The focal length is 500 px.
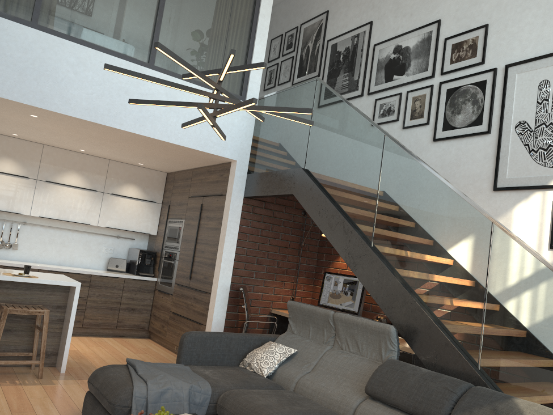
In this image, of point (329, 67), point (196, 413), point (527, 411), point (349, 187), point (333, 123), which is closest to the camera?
point (527, 411)

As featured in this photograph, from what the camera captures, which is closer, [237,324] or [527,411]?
[527,411]

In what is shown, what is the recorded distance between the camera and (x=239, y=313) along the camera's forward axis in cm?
580

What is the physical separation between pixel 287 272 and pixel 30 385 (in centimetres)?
304

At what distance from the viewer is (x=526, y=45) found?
14.9ft

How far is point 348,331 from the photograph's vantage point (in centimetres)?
389

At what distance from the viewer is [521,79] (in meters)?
4.52

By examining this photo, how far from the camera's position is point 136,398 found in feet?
10.2

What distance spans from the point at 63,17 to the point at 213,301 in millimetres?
3273

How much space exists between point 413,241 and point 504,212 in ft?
4.04

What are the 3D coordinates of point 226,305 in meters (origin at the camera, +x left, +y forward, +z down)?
(0.57, 5.70, 1.12)

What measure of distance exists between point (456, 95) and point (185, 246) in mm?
3722

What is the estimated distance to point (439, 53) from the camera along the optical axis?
5383mm

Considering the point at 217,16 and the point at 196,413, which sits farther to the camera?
the point at 217,16

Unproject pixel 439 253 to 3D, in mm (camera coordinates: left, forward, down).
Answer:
(-1144, 3534, 325)

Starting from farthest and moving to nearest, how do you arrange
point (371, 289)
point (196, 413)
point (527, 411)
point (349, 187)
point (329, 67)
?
point (329, 67), point (349, 187), point (371, 289), point (196, 413), point (527, 411)

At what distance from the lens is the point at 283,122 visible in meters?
5.50

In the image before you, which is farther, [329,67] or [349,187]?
[329,67]

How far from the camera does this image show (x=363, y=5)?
6.58m

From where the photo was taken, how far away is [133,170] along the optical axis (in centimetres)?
723

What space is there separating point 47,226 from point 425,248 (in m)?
5.25

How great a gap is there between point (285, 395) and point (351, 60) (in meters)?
4.54

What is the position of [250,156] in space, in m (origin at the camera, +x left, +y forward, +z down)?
(0.30, 5.96, -0.61)
